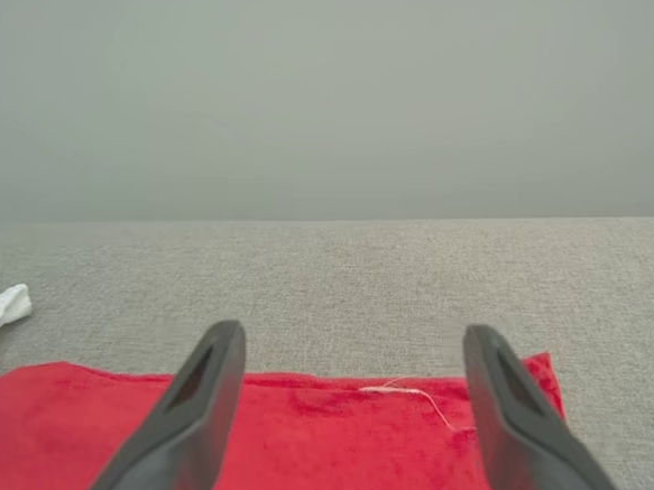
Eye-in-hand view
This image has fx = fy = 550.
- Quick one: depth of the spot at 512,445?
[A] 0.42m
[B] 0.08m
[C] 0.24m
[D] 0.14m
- B
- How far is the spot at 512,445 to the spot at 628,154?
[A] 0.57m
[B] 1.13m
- A
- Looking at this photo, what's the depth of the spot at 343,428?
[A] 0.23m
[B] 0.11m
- A
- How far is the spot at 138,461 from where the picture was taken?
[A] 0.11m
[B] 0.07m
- B
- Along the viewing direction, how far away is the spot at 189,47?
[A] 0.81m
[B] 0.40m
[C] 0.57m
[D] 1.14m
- C
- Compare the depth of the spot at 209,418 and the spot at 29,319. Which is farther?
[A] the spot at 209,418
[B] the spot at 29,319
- B
